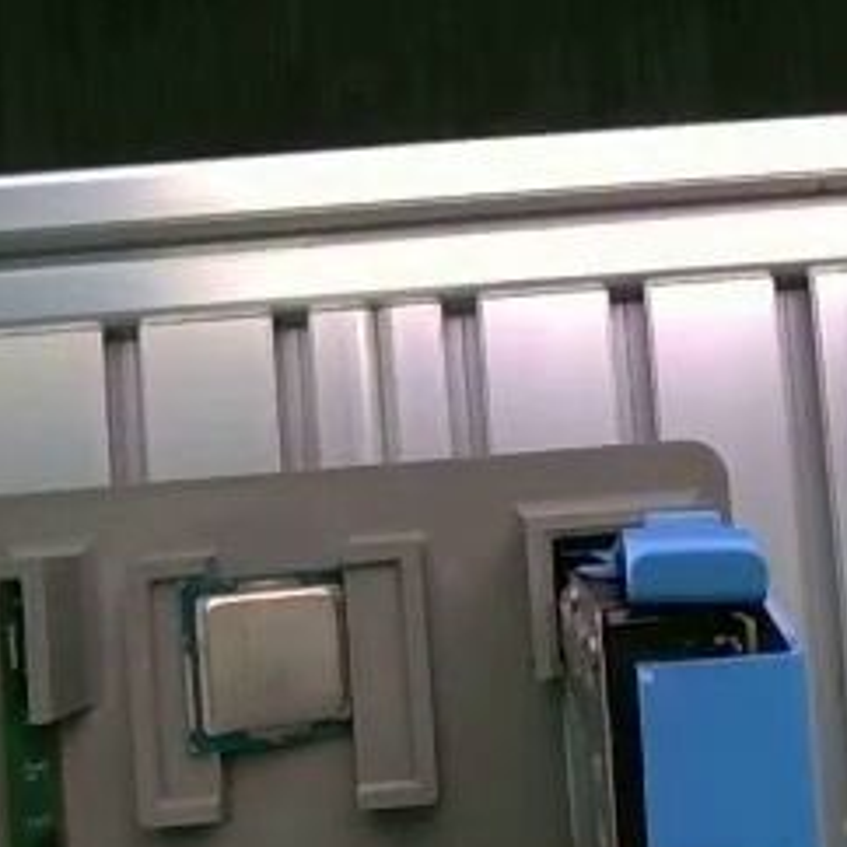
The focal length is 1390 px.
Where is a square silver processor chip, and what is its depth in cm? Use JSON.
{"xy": [271, 642], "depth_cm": 30.0}
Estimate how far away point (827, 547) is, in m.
0.326
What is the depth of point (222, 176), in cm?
32.4
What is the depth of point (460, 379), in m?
0.326
